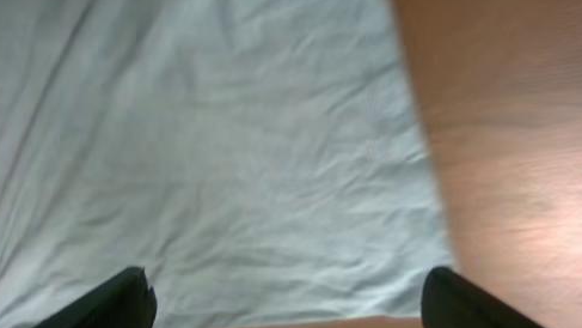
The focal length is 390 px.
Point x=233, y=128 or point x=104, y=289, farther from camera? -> Point x=233, y=128
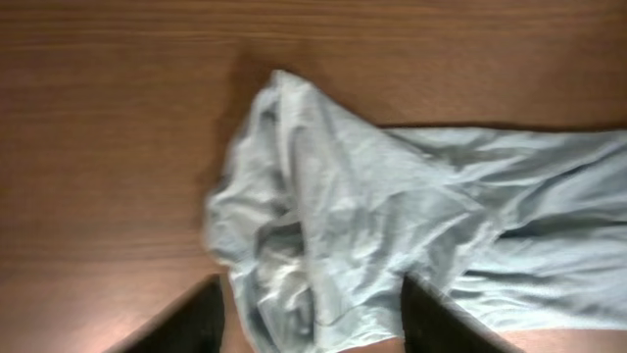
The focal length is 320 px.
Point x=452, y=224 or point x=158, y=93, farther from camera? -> Point x=452, y=224
